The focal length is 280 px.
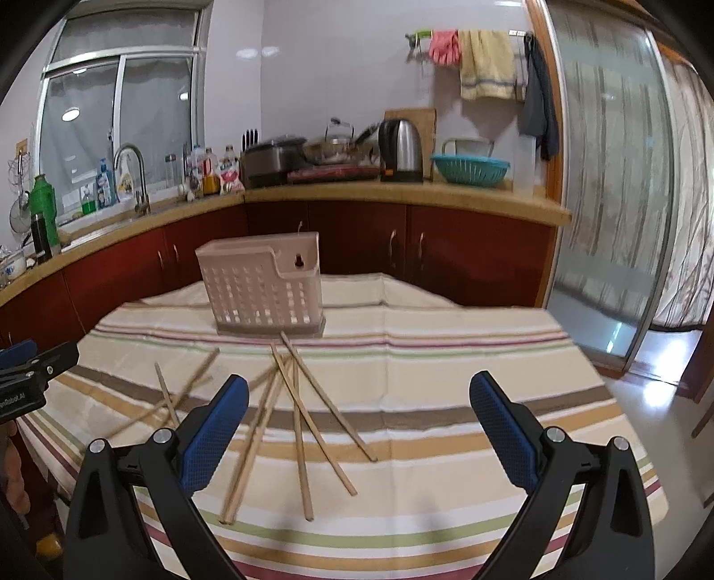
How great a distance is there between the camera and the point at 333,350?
38.9 cm

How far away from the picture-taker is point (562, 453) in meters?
0.06

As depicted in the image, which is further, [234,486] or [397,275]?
[397,275]

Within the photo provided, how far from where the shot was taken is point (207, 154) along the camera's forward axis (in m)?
1.15

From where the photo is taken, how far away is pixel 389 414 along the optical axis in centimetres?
28.1

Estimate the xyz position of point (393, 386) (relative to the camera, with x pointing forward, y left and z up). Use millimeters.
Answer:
(319, -43, -103)

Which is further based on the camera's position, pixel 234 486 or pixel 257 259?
pixel 257 259

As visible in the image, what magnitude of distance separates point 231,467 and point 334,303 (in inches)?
14.45

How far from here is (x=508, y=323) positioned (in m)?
0.43

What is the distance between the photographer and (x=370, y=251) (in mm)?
807

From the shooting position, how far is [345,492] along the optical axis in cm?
20.0

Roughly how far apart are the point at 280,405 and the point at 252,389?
0.05 metres

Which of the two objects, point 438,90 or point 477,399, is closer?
point 477,399

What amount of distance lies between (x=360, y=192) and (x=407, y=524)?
2.456 feet

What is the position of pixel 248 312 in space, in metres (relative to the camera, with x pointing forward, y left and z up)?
(0.397, 0.168, -0.018)

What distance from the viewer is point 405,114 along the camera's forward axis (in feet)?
3.42

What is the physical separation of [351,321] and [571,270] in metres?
1.37
